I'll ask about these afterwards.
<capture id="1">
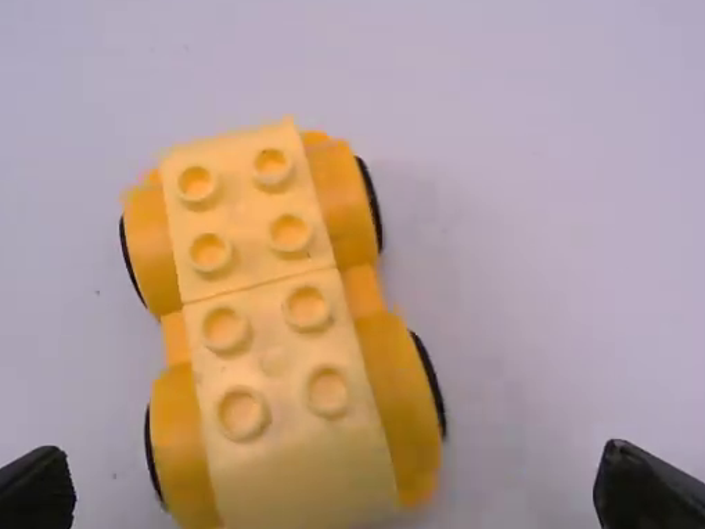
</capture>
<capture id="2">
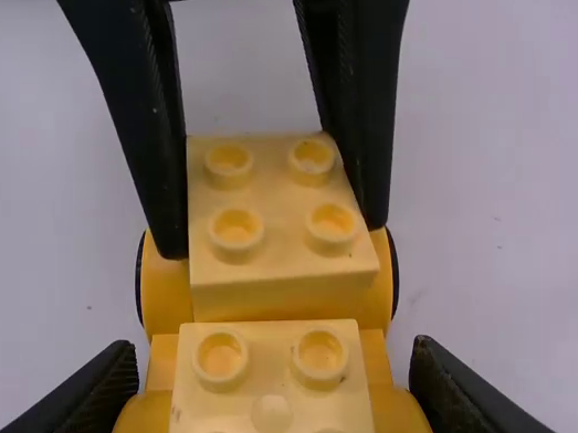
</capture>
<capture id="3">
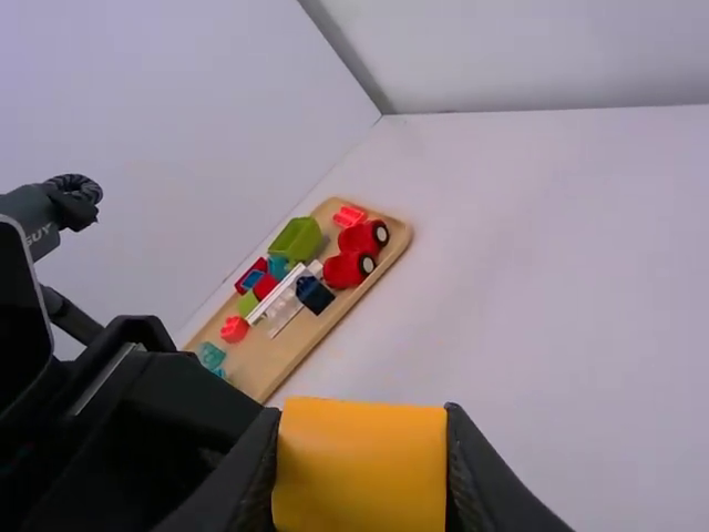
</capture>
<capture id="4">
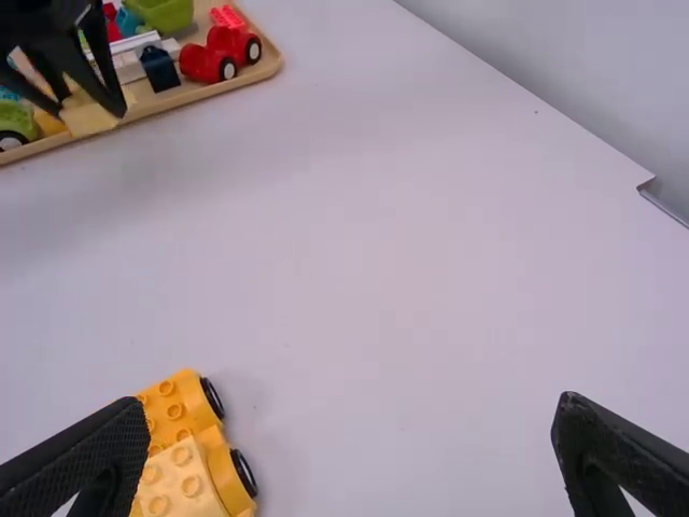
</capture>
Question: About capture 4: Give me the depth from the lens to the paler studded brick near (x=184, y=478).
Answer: From the lens, the paler studded brick near (x=184, y=478) is about 197 mm away.

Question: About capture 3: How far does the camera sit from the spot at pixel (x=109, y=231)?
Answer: The spot at pixel (x=109, y=231) lies at roughly 636 mm from the camera.

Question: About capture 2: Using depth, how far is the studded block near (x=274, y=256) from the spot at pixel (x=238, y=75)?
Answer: The distance of the studded block near (x=274, y=256) from the spot at pixel (x=238, y=75) is about 136 mm.

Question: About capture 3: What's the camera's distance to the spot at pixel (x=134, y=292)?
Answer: Along the camera's viewing axis, the spot at pixel (x=134, y=292) is 672 mm out.

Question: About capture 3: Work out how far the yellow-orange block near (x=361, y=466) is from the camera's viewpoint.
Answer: The depth of the yellow-orange block near (x=361, y=466) is 79 mm.

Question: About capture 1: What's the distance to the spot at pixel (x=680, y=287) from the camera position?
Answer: In camera coordinates, the spot at pixel (x=680, y=287) has a depth of 146 mm.

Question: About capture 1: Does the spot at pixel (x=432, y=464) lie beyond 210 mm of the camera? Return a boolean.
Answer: False

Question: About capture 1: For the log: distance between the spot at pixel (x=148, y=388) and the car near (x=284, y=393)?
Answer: The estimated distance from the car near (x=284, y=393) to the spot at pixel (x=148, y=388) is 57 mm.

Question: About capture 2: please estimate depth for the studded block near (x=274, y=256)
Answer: Relative to the camera, the studded block near (x=274, y=256) sits at a depth of 79 mm.

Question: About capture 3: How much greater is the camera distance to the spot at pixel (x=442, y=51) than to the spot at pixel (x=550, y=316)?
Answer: The spot at pixel (x=442, y=51) is farther from the camera than the spot at pixel (x=550, y=316) by 274 mm.

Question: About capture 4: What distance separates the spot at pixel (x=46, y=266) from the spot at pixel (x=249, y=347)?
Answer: The actual distance between the spot at pixel (x=46, y=266) and the spot at pixel (x=249, y=347) is close to 188 mm.

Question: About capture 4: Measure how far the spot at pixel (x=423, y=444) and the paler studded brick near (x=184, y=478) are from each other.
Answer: The Euclidean distance from the spot at pixel (x=423, y=444) to the paler studded brick near (x=184, y=478) measures 128 mm.

